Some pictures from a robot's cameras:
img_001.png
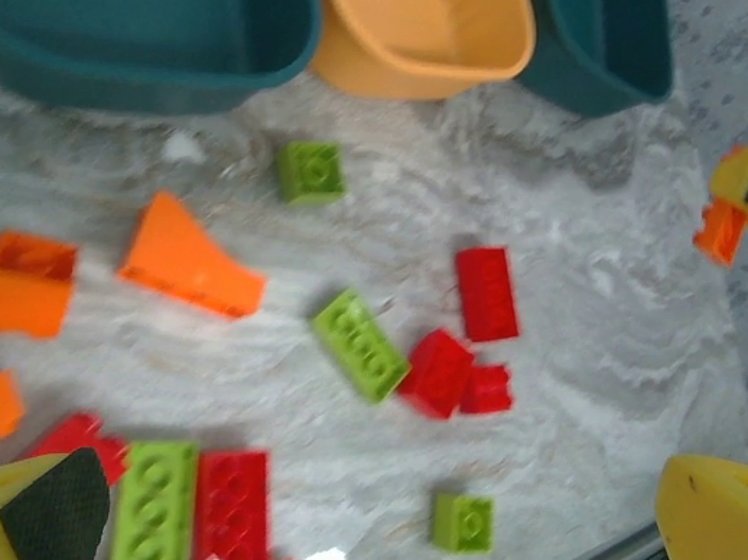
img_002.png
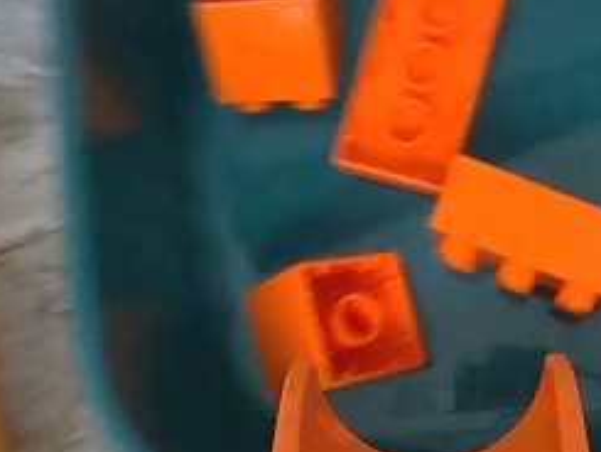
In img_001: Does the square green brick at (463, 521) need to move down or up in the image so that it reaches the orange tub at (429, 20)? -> up
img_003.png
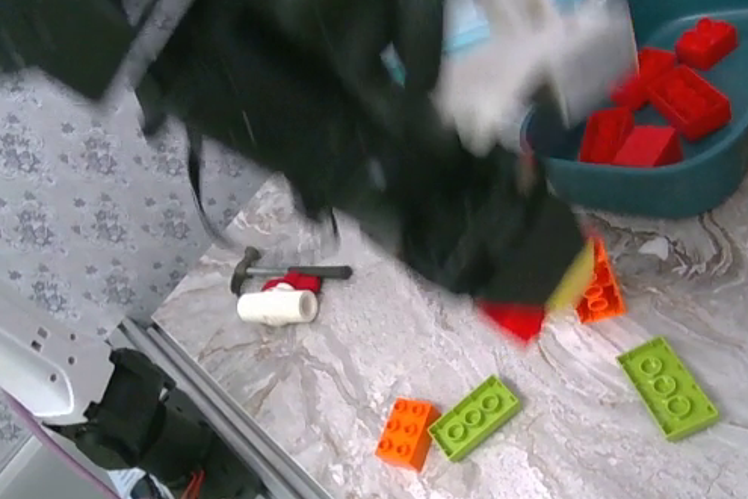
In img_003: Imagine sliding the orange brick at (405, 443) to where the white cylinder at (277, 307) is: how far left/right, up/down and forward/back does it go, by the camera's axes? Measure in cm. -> 11.4 to the left; 10.5 up; 15.4 forward
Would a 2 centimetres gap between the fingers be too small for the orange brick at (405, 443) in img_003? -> yes
